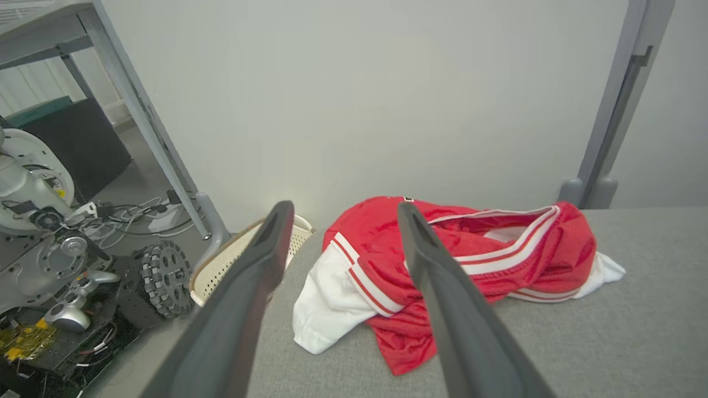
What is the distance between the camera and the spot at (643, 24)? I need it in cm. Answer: 41.2 cm
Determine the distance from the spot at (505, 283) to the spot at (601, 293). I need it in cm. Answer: 9.9 cm
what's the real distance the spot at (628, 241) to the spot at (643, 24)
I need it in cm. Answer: 40.1 cm
